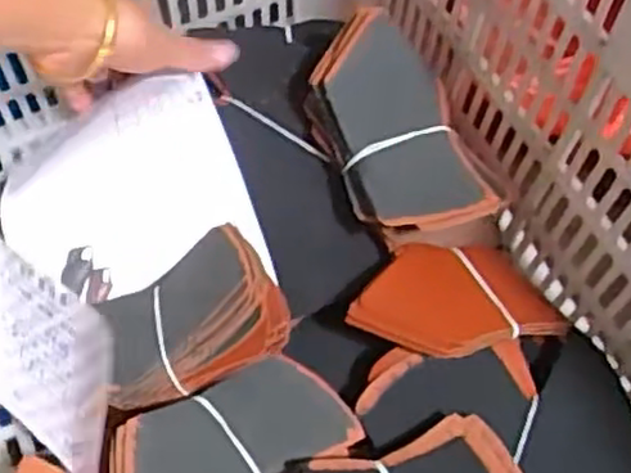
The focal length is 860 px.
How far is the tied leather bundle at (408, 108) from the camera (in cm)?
53.0
